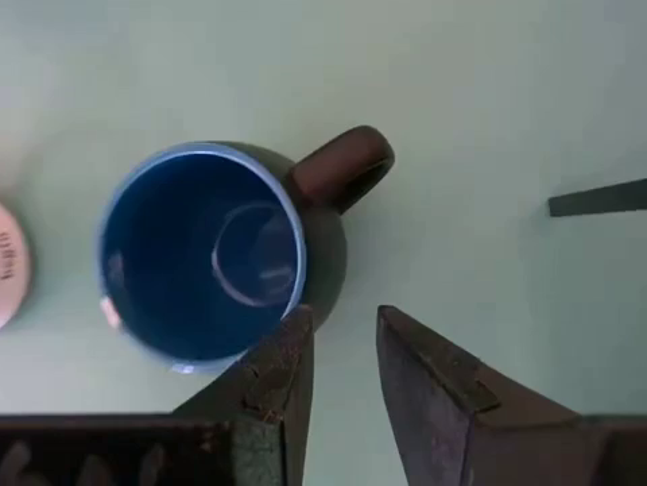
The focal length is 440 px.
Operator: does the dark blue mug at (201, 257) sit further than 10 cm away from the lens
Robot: yes
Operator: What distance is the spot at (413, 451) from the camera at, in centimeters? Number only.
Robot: 8.2
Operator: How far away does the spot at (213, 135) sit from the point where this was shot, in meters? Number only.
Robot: 0.270
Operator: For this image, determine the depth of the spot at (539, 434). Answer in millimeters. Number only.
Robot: 46
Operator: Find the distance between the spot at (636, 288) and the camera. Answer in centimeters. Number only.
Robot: 24.0
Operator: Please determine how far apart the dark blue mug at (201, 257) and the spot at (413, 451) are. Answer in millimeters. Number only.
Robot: 158
